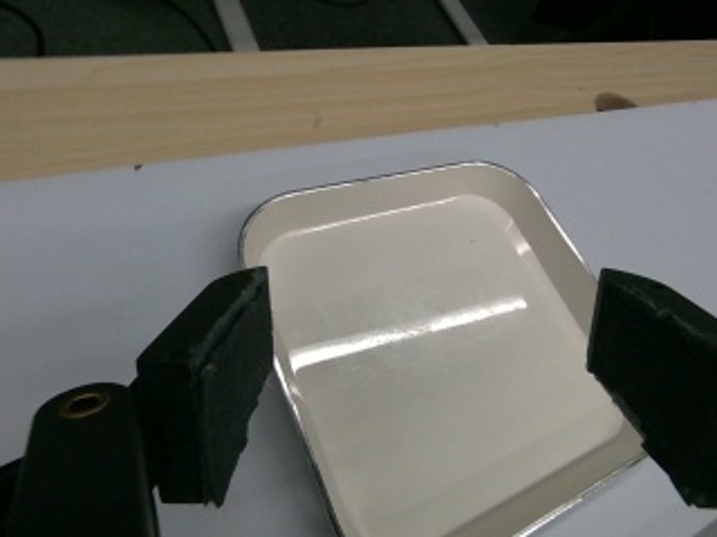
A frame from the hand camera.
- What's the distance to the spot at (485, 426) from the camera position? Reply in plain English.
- 19.7 cm or so.
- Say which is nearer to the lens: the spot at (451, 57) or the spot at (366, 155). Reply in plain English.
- Should be the spot at (366, 155).
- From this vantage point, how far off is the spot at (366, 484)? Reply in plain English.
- Roughly 17.7 cm from the viewpoint.
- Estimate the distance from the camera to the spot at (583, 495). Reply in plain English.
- 19.0 cm or so.
